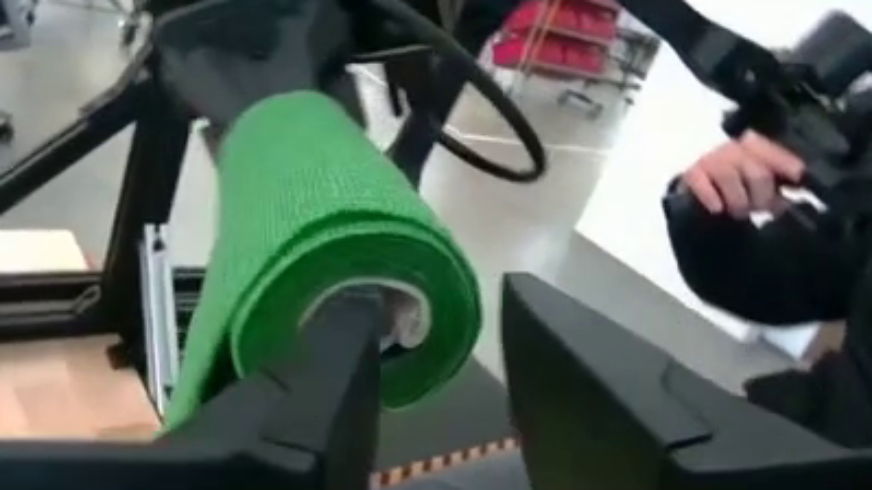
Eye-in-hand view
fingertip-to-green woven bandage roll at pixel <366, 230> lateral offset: left 1.0 centimeters
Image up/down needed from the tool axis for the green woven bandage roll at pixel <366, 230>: up
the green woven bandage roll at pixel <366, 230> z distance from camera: 10.8 centimeters
